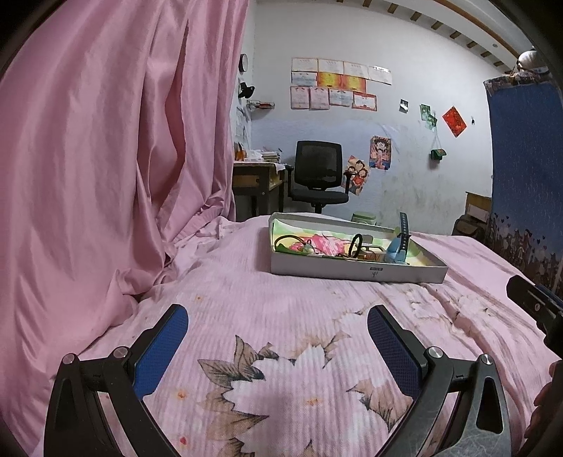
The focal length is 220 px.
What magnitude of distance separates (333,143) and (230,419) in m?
2.177

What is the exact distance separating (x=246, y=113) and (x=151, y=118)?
171.5cm

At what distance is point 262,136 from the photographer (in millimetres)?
2060

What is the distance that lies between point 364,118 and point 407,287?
7.295ft

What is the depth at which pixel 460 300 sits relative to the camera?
0.822 ft

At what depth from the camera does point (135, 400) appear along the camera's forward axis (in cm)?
4.0

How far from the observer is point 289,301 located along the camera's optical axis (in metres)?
0.235

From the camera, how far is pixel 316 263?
30.3 centimetres

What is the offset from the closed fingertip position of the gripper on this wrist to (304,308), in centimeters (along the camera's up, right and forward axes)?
(-3.2, 2.8, 9.1)

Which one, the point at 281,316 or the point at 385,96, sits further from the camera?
the point at 385,96

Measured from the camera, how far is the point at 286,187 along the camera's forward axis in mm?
2140

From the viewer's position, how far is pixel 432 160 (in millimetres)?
1887

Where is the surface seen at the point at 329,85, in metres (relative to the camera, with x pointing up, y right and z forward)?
(1.697, 0.541, 1.796)

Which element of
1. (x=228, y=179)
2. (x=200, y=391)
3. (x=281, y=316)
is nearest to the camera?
(x=200, y=391)

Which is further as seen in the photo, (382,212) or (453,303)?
(382,212)

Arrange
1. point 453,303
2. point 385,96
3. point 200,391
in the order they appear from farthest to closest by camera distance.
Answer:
point 385,96 → point 453,303 → point 200,391

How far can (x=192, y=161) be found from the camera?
80.9 centimetres

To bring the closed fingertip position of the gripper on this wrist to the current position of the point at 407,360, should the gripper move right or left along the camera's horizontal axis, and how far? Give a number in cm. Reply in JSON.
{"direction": "right", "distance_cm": 4.9}

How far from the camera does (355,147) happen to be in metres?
1.998

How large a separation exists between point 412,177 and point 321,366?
250.8cm

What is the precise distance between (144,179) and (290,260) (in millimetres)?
437

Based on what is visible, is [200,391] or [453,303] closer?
[200,391]

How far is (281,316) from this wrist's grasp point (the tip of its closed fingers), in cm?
8.5

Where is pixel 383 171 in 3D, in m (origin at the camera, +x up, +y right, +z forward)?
(0.787, 1.128, 2.039)

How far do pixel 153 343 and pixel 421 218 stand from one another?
8.897 feet

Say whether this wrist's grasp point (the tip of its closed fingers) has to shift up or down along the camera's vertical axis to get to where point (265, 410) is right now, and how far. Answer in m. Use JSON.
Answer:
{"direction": "down", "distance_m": 0.074}

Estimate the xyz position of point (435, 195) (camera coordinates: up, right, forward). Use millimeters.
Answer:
(578, 1857, 2015)
